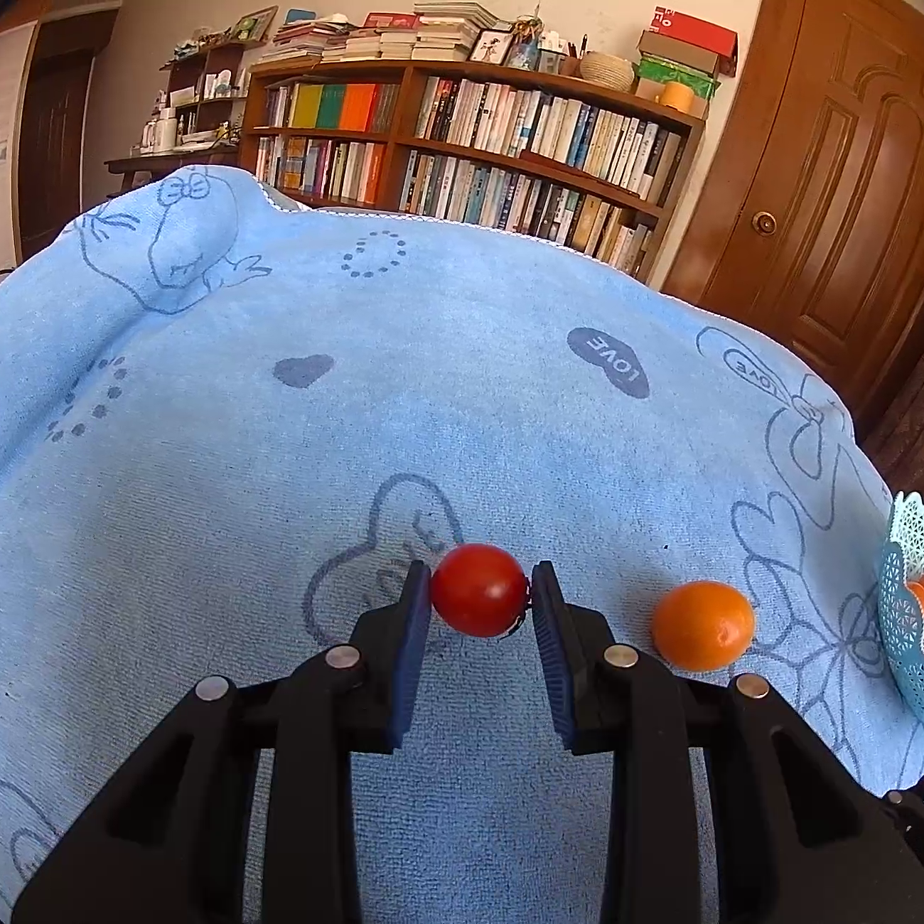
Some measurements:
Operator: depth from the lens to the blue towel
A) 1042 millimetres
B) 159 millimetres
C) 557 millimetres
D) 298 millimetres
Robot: B)
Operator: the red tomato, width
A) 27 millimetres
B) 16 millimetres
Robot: A)
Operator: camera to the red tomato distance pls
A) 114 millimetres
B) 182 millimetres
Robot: A)
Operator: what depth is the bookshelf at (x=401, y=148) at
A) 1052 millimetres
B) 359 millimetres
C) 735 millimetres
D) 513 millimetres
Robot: A)
